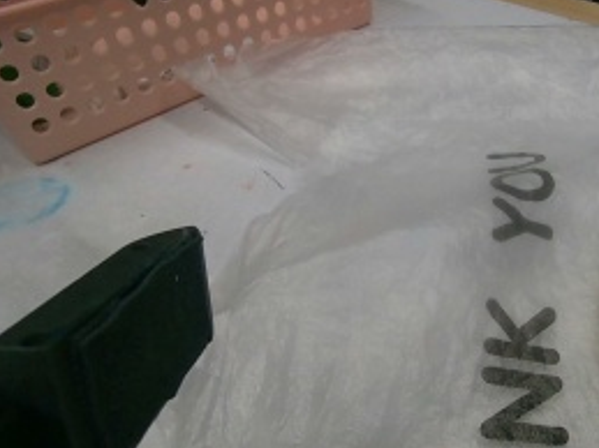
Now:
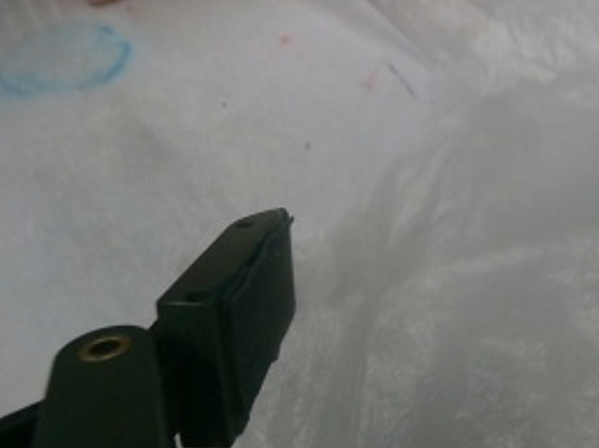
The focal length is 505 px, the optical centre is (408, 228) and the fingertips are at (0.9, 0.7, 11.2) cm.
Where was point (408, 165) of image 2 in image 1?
[262, 220]
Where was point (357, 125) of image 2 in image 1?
[240, 212]
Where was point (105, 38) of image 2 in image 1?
[48, 185]
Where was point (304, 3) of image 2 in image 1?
[201, 140]
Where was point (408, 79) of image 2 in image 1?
[277, 178]
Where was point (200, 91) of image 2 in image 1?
[123, 209]
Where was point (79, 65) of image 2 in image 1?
[29, 206]
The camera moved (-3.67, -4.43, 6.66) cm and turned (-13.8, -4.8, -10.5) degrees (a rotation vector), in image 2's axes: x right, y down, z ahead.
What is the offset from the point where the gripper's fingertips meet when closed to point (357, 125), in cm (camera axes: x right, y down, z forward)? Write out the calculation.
In image 1: (240, 212)
Lens distortion: small
Without the rotation = (240, 212) rotated by (13.8, 4.8, 10.5) degrees = (297, 62)
Parallax in y = 62 - 125 = -63 px
Pixels from centre = 62 - 228 = -166 px
Depth = (focal length · move down - pixels from centre · move ahead) / parallax = (505 · (-4.43) - (-166) · 6.66) / (-63) = (-2237.15 - (-1105.56)) / (-63) = -1131.59 / (-63) = 18.0 cm
Right of the camera = (x - centre x) · depth / focal length = (357 - 408) · 18.0 / 505 = -1.8 cm
Down from the camera = (y - centre y) · depth / focal length = (125 - 228) · 18.0 / 505 = -3.7 cm
From the fingertips = (right, down, depth) - fingertips = (-1.8, -3.7, 18.0) - (0.9, 0.7, 11.2) = (-2.7, -4.4, 6.8) cm
If I closed now, would that point be between the fingertips? no
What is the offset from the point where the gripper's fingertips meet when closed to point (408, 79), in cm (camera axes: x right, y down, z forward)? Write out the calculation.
In image 1: (277, 178)
Lens distortion: small
Without the rotation = (277, 178) rotated by (13.8, 4.8, 10.5) degrees = (338, 32)
Parallax in x = 338 - 408 = -70 px
Pixels from centre = 338 - 408 = -70 px
Depth = (focal length · move right - pixels from centre · move ahead) / parallax = (505 · (-3.67) - (-70) · 6.66) / (-70) = (-1853.35 - (-466.2)) / (-70) = -1387.15 / (-70) = 19.8 cm
Right of the camera = (x - centre x) · depth / focal length = (408 - 408) · 19.8 / 505 = 0.0 cm
Down from the camera = (y - centre y) · depth / focal length = (79 - 228) · 19.8 / 505 = -5.8 cm
From the fingertips = (right, down, depth) - fingertips = (0.0, -5.8, 19.8) - (0.9, 0.7, 11.2) = (-0.9, -6.5, 8.6) cm
If I closed now, would that point be between the fingertips? no
